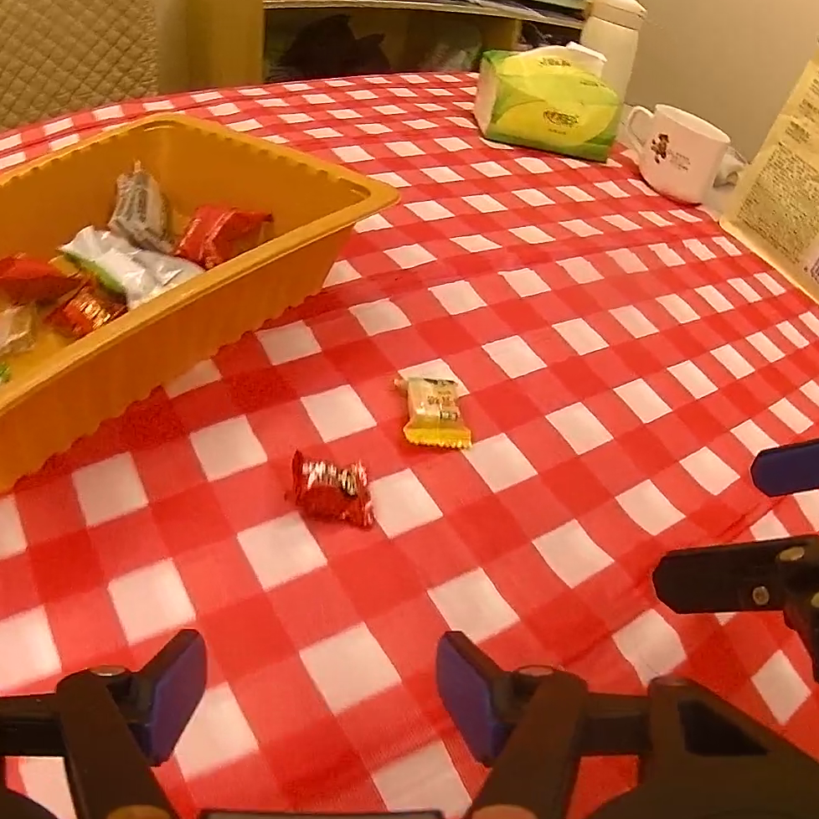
> To crop this photo so the red candy at (327,491) is cut out but the green tissue pack stays in, which side should be trimmed: right or left?
left
> To keep the red candy at (327,491) from colliding with the green tissue pack, which sideways direction in the image should it not be moved, right or left?
right
> When painting this scene from back to front, would the red candy at (327,491) be painted after the green tissue pack?
yes
> Would the lens need a longer focus distance for the green tissue pack than for the red candy at (327,491)?
yes
